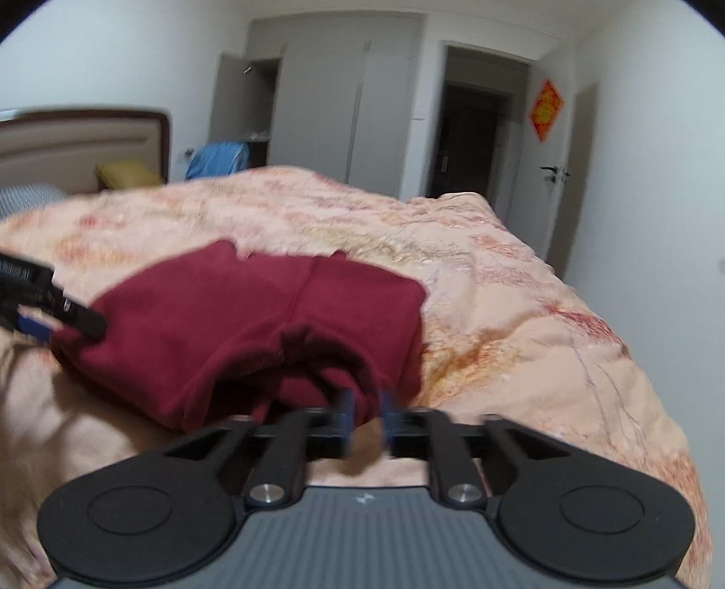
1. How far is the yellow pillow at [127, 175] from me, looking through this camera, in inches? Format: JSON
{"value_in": 58.4}
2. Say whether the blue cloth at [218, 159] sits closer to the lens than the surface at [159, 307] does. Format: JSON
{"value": false}
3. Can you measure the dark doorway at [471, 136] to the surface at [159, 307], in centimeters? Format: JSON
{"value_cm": 460.2}
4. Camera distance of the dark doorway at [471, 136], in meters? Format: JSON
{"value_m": 3.869}
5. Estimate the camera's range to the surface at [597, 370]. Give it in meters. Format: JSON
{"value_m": 0.272}
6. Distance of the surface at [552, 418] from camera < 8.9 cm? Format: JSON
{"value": false}
